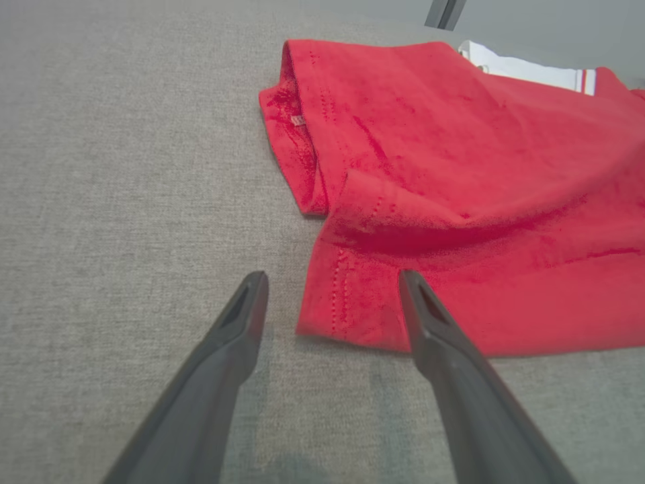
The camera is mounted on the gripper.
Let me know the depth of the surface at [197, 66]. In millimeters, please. Maybe 224 millimeters.
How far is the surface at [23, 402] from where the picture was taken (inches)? It's roughly 4.5 inches from the lens.
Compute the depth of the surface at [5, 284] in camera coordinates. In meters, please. It's about 0.131 meters away.
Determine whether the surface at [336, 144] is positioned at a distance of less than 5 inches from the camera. no
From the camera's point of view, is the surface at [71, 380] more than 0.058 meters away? yes
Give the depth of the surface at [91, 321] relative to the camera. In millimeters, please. 128 millimeters or so.
